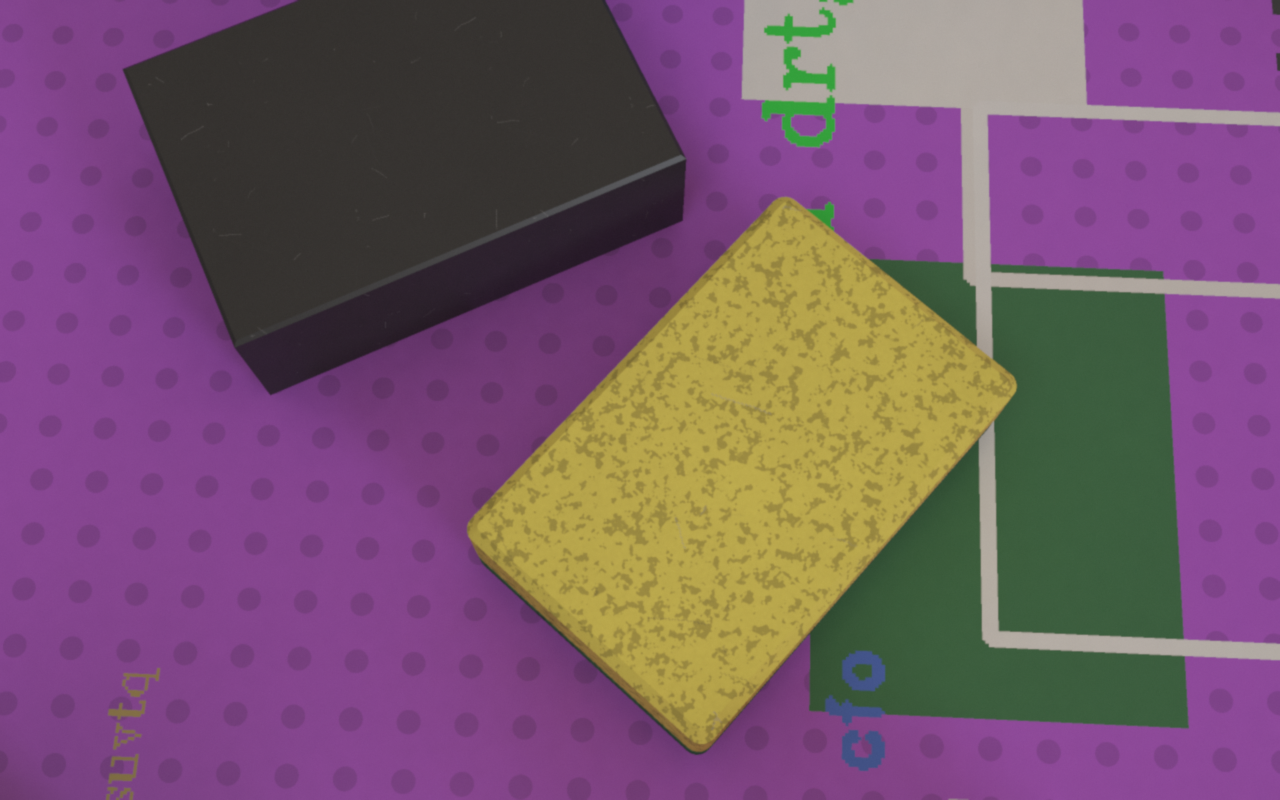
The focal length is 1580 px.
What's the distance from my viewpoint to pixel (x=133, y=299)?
12.4 inches
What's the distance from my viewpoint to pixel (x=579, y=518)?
10.8 inches
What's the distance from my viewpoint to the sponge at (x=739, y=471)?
10.9 inches
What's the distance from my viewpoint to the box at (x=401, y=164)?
11.4 inches
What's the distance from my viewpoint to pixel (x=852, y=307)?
11.3 inches
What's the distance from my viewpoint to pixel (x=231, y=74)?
11.6 inches
